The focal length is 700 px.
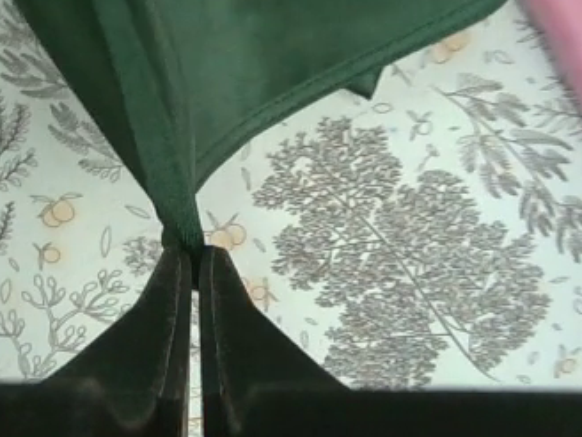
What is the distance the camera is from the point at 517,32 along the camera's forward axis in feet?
0.91

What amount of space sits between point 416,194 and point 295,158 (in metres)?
0.06

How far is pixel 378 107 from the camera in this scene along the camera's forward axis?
0.913ft

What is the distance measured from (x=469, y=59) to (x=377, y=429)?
26.1 cm

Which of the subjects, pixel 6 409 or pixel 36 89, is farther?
pixel 36 89

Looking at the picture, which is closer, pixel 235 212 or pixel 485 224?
pixel 235 212

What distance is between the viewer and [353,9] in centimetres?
19.5

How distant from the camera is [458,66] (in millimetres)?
278

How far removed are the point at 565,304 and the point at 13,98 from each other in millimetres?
259

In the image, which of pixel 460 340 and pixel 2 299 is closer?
pixel 2 299

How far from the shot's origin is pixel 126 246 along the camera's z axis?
28.3 centimetres

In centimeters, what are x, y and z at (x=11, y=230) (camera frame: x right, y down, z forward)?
(-11.2, 0.5, 26.9)

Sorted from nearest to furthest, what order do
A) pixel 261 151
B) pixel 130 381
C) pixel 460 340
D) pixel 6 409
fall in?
1. pixel 6 409
2. pixel 130 381
3. pixel 261 151
4. pixel 460 340

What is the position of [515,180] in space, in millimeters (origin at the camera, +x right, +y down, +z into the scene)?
(93, -16, 305)

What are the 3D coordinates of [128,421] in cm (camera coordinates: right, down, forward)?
(-1.0, 1.2, 4.3)

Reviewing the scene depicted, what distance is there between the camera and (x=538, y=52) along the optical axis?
28.1cm

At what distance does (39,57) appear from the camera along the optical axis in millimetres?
243

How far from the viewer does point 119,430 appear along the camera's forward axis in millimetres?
42

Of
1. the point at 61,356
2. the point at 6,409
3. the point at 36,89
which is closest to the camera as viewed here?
the point at 6,409

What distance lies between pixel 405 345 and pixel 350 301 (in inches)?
1.48

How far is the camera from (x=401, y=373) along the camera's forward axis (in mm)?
339

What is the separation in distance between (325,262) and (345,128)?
6.0 cm

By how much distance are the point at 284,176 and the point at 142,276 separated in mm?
73
